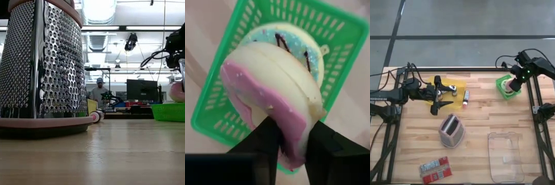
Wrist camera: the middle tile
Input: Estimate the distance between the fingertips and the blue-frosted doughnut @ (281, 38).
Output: 73 millimetres.
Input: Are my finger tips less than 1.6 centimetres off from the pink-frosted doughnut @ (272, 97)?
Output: No.
